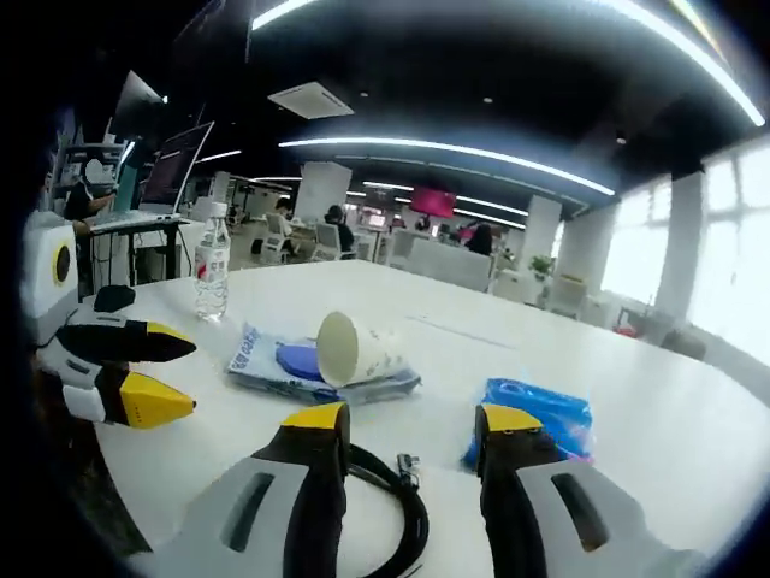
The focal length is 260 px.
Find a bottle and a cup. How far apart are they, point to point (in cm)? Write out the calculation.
Bottle: pixel (212, 253), depth ≈ 27.9 cm
Cup: pixel (356, 354), depth ≈ 21.1 cm
Difference in the image plane ≈ 25.9 cm
Depth difference = 27.9 - 21.1 = 6.8 cm
Straight-line distance = √(difference in the image plane² + depth difference²) = √(25.9² + 6.8²) = 26.8 cm
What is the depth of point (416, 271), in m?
1.43
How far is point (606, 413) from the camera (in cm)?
28.0
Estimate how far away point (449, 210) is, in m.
3.53
